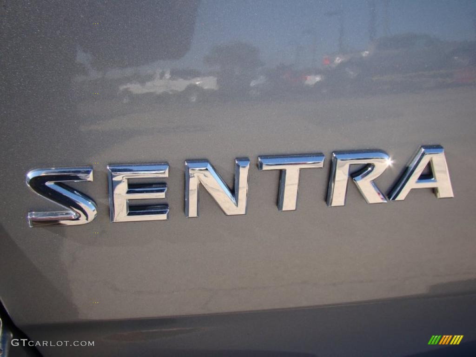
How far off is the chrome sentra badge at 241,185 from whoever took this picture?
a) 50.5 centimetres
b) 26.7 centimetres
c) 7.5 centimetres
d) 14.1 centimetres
b
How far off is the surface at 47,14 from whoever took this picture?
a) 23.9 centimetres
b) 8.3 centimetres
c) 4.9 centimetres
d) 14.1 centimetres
a
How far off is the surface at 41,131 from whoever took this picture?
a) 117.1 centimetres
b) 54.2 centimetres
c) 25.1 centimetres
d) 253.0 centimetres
c
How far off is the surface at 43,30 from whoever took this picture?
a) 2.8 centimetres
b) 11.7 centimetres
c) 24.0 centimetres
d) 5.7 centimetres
c
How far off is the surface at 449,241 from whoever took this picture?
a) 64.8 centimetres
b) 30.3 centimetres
b
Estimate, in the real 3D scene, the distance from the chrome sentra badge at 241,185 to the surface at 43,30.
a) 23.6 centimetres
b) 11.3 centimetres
b
